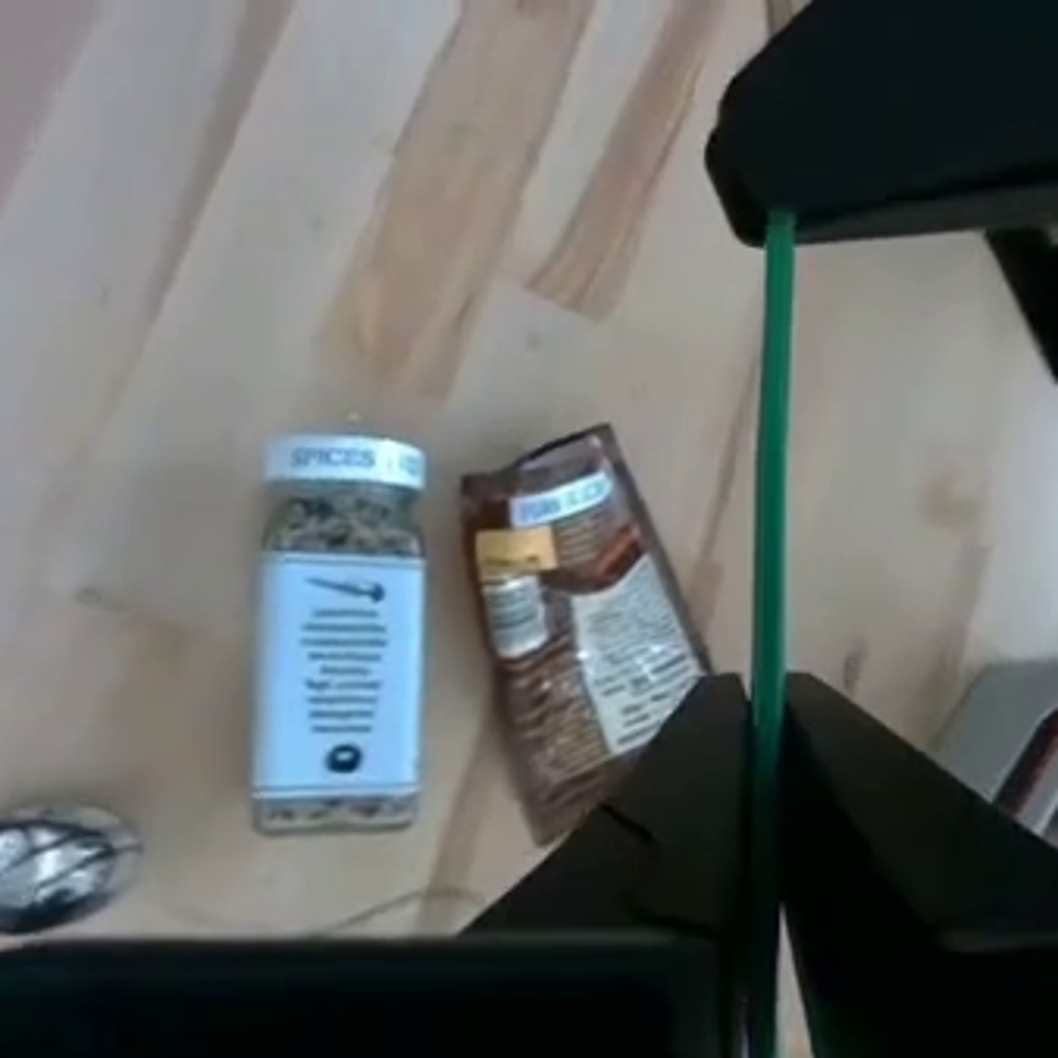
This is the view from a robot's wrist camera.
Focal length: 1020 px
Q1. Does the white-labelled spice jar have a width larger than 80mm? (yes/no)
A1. No.

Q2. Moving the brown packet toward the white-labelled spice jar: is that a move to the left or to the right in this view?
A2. Left.

